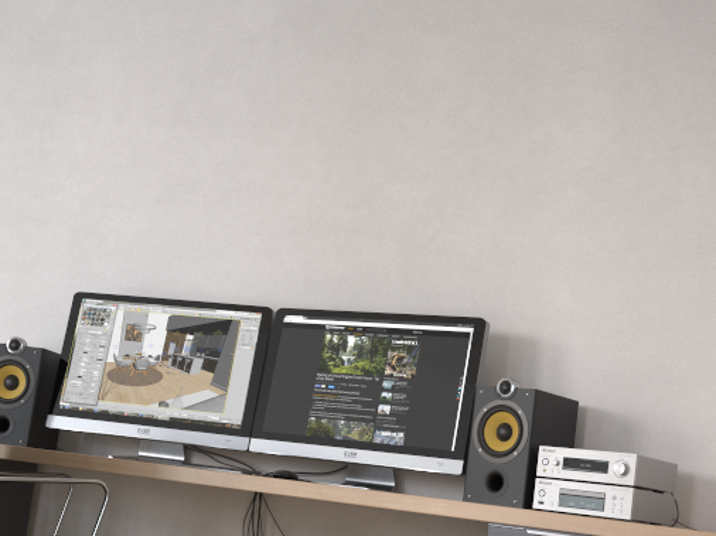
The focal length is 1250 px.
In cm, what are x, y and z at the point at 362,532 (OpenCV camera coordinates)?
(2, 81, 378)

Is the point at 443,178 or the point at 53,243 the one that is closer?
the point at 443,178

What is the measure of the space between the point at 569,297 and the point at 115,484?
1.63m

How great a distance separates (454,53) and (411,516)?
146 centimetres

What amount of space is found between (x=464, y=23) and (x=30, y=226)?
67.2 inches

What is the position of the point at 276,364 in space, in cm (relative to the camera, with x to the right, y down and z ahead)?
(-25, 30, 389)

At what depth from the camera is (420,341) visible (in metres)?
3.69

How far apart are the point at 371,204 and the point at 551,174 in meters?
0.59

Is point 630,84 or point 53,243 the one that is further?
point 53,243

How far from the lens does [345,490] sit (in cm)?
320

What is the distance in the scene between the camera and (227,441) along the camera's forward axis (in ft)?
12.7

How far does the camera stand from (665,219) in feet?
11.9

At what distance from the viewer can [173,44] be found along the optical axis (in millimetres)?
4449

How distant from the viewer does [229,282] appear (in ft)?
13.6

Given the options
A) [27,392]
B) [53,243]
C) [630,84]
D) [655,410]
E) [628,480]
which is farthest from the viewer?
[53,243]

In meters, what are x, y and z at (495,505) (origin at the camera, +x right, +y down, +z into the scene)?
(0.34, 0.58, 3.03)

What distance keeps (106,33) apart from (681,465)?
2535mm

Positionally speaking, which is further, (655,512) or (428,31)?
(428,31)

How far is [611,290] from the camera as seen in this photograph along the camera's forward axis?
365 centimetres

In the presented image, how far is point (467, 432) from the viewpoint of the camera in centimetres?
352

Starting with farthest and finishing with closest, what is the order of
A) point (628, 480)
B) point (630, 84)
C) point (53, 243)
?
point (53, 243) → point (630, 84) → point (628, 480)

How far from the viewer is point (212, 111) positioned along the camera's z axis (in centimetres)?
433

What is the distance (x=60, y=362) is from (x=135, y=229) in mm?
537
